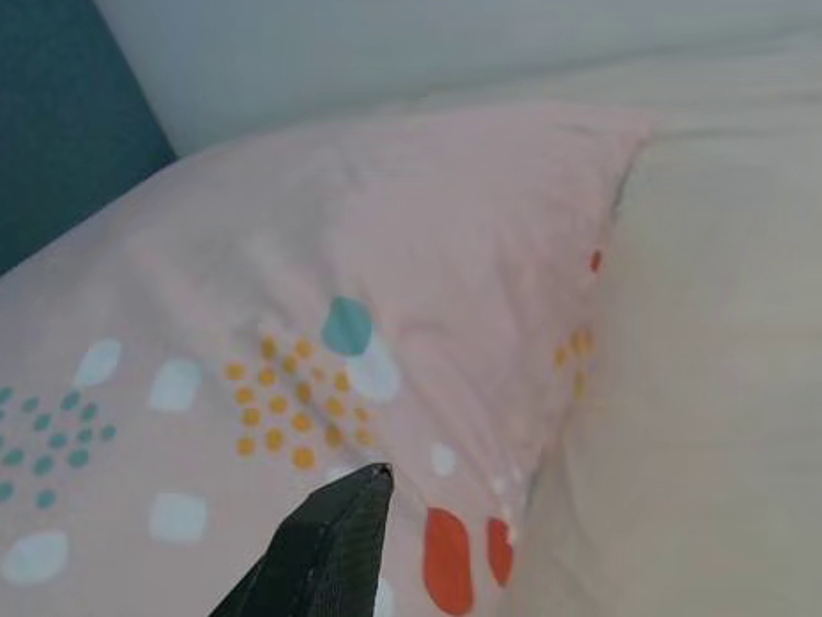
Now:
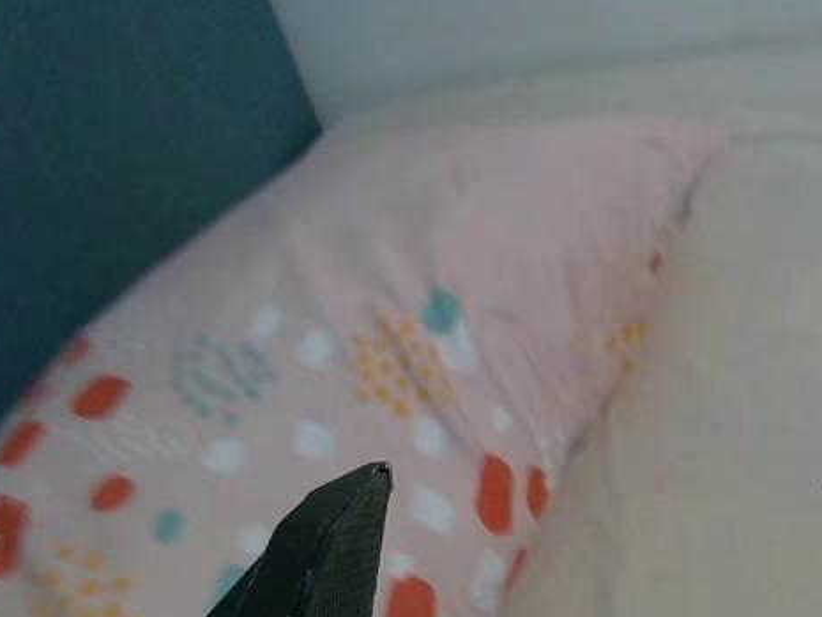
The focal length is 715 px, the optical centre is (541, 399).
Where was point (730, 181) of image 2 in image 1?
[652, 178]
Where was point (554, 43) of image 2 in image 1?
[438, 54]
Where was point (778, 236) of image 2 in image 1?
[716, 230]
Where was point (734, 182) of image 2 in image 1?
[656, 180]
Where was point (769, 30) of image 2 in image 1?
[662, 34]
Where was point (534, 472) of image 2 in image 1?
[493, 525]
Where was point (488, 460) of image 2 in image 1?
[433, 517]
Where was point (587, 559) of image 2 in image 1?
out of view
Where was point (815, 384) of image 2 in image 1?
[793, 384]
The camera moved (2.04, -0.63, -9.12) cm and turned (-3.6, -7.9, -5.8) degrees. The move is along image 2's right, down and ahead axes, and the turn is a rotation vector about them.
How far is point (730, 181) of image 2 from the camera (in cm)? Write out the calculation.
In image 1: (652, 178)
Lens distortion: small
Without the rotation = (652, 178) rotated by (3.6, 7.9, 5.8) degrees = (785, 137)
Parallax in x = 785 - 730 = 55 px
Pixels from centre = 785 - 541 = 244 px
Depth = (focal length × move right - pixels from centre × move ahead) / parallax = (715 × 2.04 - 244 × (-9.12)) / 55 = (1458.6 - (-2225.28)) / 55 = 3683.88 / 55 = 67.0 cm
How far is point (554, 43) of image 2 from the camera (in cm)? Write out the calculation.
In image 1: (438, 54)
Lens distortion: small
Without the rotation = (438, 54) rotated by (3.6, 7.9, 5.8) degrees = (574, -4)
Parallax in y = -4 - 43 = -47 px
Pixels from centre = -4 - 399 = -403 px
Depth = (focal length × move down - pixels from centre × move ahead) / parallax = (715 × (-0.63) - (-403) × (-9.12)) / (-47) = (-450.45 - 3675.36) / (-47) = -4125.81 / (-47) = 87.8 cm
